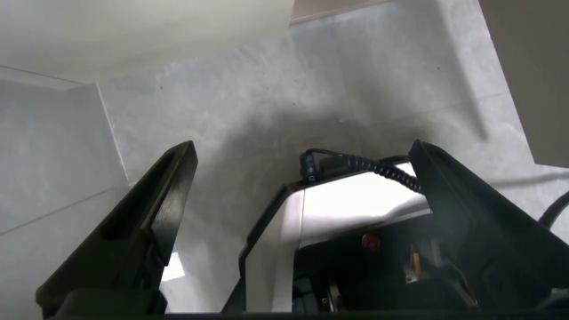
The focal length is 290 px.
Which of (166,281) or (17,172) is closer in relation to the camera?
(17,172)

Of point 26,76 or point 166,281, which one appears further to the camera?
point 166,281

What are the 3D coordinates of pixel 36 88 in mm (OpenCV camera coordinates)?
(-368, -113, 431)

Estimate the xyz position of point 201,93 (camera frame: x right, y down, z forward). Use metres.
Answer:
(-0.179, -0.154, 0.641)

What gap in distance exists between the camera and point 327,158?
48.9cm

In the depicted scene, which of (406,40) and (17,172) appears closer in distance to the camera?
(17,172)

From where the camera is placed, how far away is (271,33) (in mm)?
508

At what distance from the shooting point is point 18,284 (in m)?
0.37

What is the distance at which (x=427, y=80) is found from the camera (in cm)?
67.0

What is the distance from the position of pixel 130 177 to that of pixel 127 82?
0.686 feet

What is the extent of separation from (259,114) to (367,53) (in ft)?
0.92

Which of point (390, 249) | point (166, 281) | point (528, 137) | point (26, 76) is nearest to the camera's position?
point (26, 76)

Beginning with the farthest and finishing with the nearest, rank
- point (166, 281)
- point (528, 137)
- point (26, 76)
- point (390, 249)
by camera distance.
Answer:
1. point (166, 281)
2. point (528, 137)
3. point (390, 249)
4. point (26, 76)

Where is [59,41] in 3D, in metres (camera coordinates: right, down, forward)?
(-0.245, -0.134, 0.316)

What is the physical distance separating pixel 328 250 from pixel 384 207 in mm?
112

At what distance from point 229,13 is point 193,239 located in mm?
506

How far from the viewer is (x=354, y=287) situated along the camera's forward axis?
1.617ft

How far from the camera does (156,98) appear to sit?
2.082ft

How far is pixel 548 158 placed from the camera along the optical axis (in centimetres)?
56.2

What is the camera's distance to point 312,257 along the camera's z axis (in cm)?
47.0

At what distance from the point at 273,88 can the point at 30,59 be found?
419mm

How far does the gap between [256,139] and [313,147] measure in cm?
13.3

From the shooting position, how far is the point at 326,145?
2.225 ft
